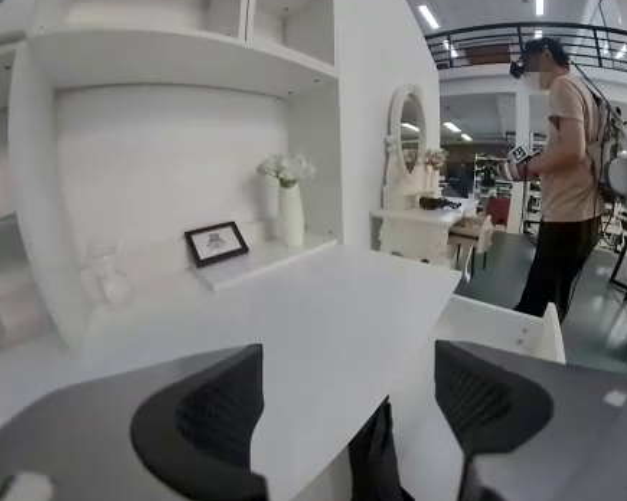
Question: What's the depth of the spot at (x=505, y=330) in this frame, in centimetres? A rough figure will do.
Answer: Around 36 centimetres.

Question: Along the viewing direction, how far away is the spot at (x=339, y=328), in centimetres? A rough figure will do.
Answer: Around 33 centimetres.

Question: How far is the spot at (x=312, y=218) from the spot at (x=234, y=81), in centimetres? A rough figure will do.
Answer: Around 49 centimetres.

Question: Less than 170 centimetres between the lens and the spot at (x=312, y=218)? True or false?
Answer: True.

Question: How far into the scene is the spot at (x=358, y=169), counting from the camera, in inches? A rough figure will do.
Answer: Around 41 inches.

